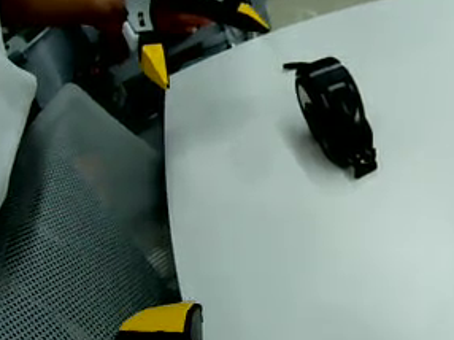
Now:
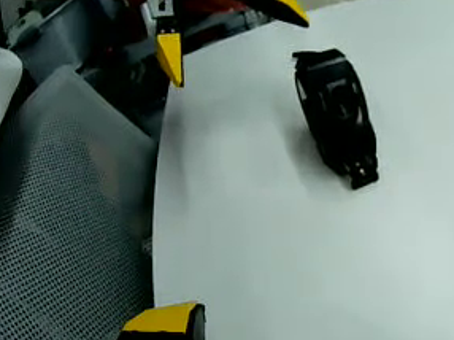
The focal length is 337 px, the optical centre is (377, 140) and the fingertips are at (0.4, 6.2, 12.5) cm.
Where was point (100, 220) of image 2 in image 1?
[116, 227]
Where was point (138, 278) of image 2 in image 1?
[157, 282]
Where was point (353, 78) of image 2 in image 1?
[349, 81]
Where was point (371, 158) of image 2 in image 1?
[370, 150]
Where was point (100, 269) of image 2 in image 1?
[119, 274]
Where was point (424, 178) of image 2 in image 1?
[417, 166]
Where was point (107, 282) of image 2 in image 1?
[126, 287]
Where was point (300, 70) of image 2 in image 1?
[302, 77]
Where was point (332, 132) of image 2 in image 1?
[333, 129]
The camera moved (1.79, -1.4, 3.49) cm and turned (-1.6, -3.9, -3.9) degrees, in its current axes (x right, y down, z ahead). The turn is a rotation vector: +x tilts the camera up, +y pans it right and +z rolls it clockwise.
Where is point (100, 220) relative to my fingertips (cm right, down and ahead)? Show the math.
Same point in image 1: (116, 227)
Lens distortion: too large to triangulate
Depth by eye ≈ 21.7 cm
Right of the camera ≈ -24.5 cm
Down from the camera ≈ 7.0 cm
From the fingertips = (right, down, depth) - fingertips = (-24.5, 7.0, 21.7) - (0.4, 6.2, 12.5) = (-24.9, 0.8, 9.2) cm
Between the fingers? no
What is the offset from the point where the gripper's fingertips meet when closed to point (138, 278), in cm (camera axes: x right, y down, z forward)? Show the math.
Same point in image 1: (157, 282)
Lens distortion: too large to triangulate
Depth by eye ≈ 22.4 cm
Right of the camera ≈ -21.1 cm
Down from the camera ≈ 12.2 cm
From the fingertips = (right, down, depth) - fingertips = (-21.1, 12.2, 22.4) - (0.4, 6.2, 12.5) = (-21.5, 6.0, 9.9) cm
Between the fingers? no
